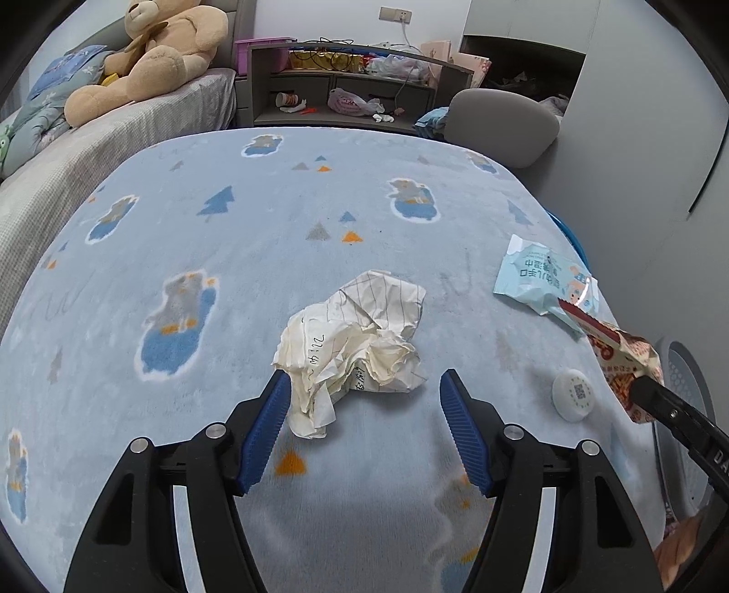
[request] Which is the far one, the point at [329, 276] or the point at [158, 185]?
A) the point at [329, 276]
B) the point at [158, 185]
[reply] B)
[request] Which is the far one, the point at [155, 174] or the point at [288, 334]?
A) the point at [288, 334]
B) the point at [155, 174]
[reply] B)
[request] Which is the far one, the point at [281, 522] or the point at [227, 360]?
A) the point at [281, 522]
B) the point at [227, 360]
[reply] B)
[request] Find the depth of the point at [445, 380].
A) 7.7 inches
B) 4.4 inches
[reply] B)
